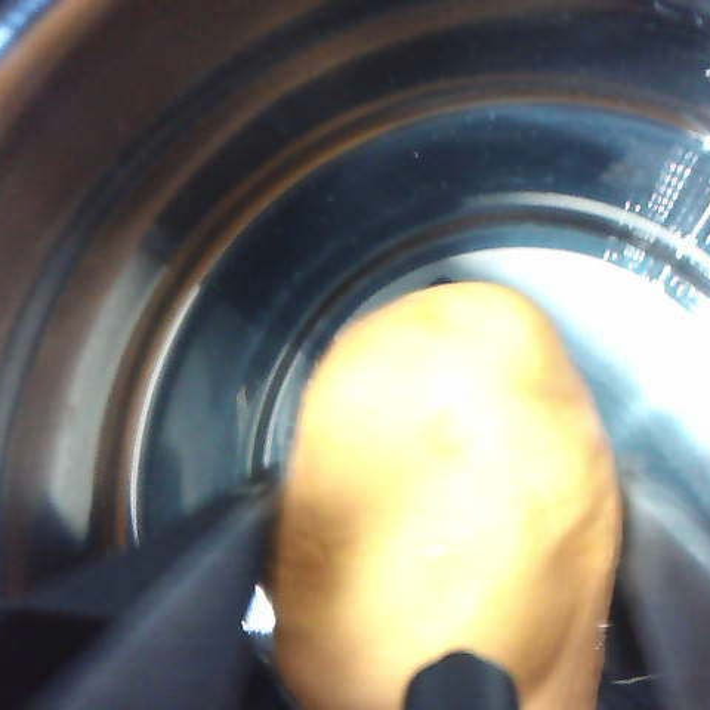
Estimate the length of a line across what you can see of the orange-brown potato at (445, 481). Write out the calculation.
Physical span: about 5.8 cm
Edge pixels: (445, 284), (445, 654)
Apparent span = 654 - 284 = 370 px
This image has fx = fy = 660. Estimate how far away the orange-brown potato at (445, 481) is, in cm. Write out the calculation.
Distance = focal length * physical span / apparent span = 660 * 5.8 / 370 = 10.3 cm
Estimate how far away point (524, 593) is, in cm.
9.1
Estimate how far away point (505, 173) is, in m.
0.161
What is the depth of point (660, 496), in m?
0.115
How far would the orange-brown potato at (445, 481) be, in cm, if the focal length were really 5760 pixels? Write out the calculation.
Distance = focal length * physical span / apparent span = 5760 * 5.8 / 370 = 90.3 cm
